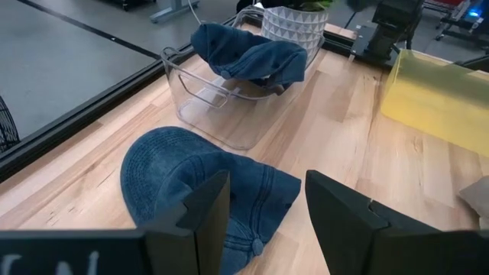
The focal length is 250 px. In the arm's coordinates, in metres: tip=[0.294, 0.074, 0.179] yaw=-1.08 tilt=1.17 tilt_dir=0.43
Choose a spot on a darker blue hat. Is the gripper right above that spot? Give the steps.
Darker blue hat: pixel (248, 56)
Where the gripper would land: below the picture
Error right in the picture ~ 0.002 m
Error up in the picture ~ 0.253 m
Picture right, in the arm's axes = (cos(yaw), sin(yaw)) = (cos(-1.08), sin(-1.08)) = (0.471, -0.882)
Picture up, in the arm's axes = (-sin(yaw), cos(yaw)) = (0.882, 0.471)
Move = error right * picture right + error up * picture up = 0.002 * (0.471, -0.882) + 0.253 * (0.882, 0.471) = (0.224, 0.117) m
Goal = tip + move = (0.294, 0.074) + (0.224, 0.117) = (0.518, 0.191) m
Length of the move = sqrt(0.224**2 + 0.117**2) = 0.253 m
Lined up (within 0.02 m)? 0.253 >= 0.02, so no
